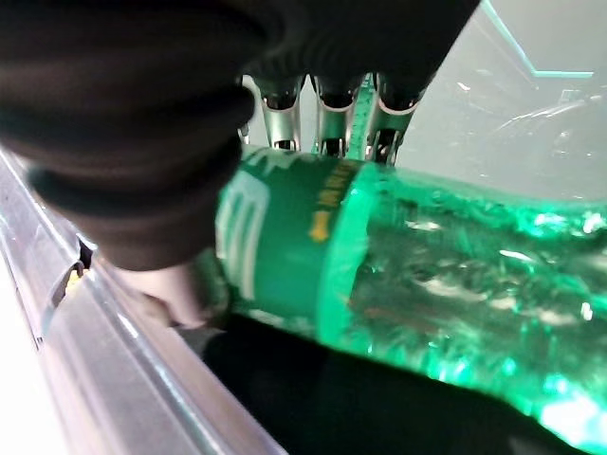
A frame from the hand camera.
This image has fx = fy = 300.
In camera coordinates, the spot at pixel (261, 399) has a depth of 10 cm.
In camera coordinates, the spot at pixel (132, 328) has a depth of 14 cm.
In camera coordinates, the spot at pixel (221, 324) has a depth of 10 cm.
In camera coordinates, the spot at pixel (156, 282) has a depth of 8 cm.
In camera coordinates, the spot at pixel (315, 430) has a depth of 9 cm.
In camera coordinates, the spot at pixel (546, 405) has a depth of 8 cm.
